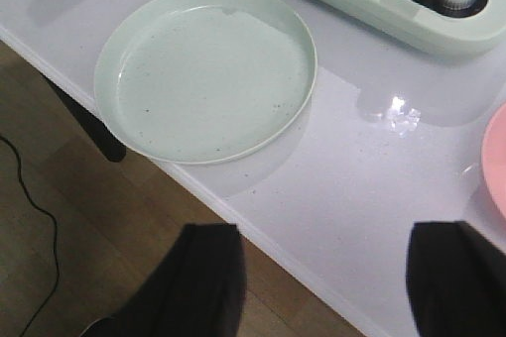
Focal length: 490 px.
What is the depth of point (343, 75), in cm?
42.8
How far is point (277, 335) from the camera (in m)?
1.046
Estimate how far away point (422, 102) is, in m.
0.413
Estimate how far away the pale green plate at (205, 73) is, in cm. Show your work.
True size ≈ 18.3 cm
Opposite edges: (95, 73), (315, 73)
Size in pixels = 315 − 95 = 220 px
Depth = focal length × true size / size in pixels = 490 × 18.3 / 220 = 40.8 cm
